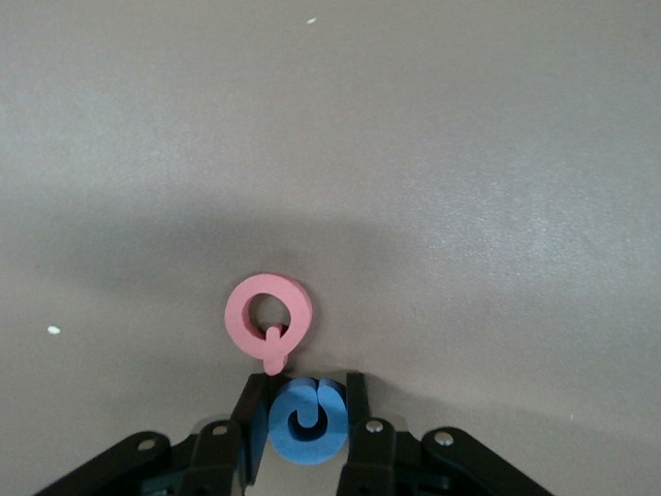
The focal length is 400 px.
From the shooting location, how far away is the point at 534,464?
152 millimetres

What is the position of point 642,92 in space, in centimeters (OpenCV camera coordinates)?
(11.3, -5.8, 14.5)

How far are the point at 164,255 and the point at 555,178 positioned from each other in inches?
6.05

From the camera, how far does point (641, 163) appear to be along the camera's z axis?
0.146m

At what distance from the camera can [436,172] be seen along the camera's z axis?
0.151 m

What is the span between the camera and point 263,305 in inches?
6.17

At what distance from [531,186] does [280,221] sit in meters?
0.096

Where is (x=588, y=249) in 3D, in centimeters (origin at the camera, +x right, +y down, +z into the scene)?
(9.5, 0.0, 14.8)

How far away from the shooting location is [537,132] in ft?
0.486

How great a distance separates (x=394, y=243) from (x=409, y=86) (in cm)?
6.0

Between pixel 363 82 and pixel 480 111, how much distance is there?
1.80 inches

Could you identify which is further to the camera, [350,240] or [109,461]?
[350,240]

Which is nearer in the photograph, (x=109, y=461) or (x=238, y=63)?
(x=109, y=461)

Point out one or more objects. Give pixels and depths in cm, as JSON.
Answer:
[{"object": "blue letter", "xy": [306, 417], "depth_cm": 14.1}]

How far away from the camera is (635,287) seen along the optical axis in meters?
0.147

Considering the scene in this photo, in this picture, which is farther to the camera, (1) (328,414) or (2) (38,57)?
(2) (38,57)

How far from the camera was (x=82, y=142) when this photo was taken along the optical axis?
16.1 cm

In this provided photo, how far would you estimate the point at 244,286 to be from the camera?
14.7 cm
